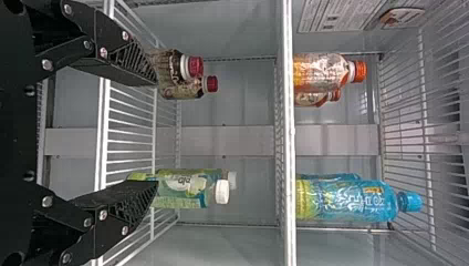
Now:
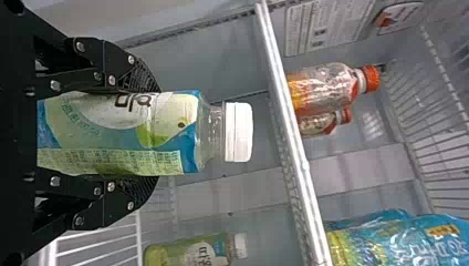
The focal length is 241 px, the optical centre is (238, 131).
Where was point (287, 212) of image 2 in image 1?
[271, 162]
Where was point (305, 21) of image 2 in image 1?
[321, 7]
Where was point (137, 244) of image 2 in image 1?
[152, 166]
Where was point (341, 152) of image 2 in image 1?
[326, 123]
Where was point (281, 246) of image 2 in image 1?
[260, 188]
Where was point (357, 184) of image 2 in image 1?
[332, 151]
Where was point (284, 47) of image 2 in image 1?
[299, 24]
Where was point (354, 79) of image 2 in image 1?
[346, 71]
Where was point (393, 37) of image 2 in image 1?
[395, 32]
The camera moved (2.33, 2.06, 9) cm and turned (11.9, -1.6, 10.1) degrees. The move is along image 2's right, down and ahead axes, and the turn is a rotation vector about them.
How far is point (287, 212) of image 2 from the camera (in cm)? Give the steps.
Same point in image 1: (271, 162)
Lens distortion: small
Without the rotation = (271, 162) rotated by (-11.9, 1.6, -10.1) degrees = (289, 208)
Shift in y = 208 - 212 = -4 px, too small to triangulate
Depth ≈ 55.8 cm
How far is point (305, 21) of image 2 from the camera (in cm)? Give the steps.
Same point in image 1: (321, 7)
Lens distortion: small
Without the rotation = (321, 7) rotated by (-11.9, 1.6, -10.1) degrees = (304, 52)
Shift in y = 52 - 21 = 31 px
Pixels from centre = 52 - 131 = -79 px
Depth = (focal length * move down - pixels from centre * move ahead) / shift = (241 * 2.06 - (-79) * 9) / 31 = (496.46 - (-711)) / 31 = 1207.46 / 31 = 39.0 cm
